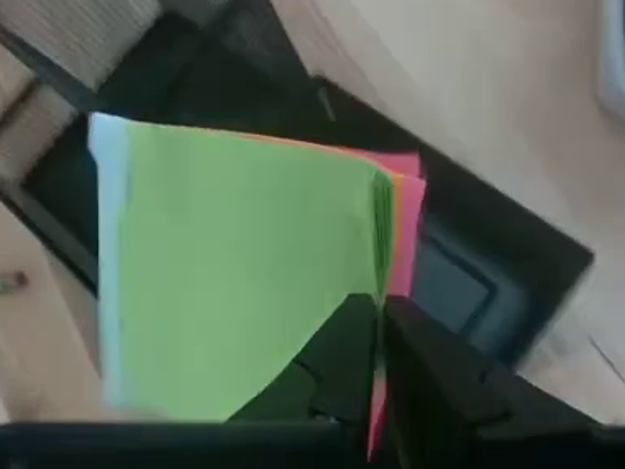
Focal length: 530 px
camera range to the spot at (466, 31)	8.7 inches
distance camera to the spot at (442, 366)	2.9 inches
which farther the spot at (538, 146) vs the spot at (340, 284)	The spot at (538, 146)
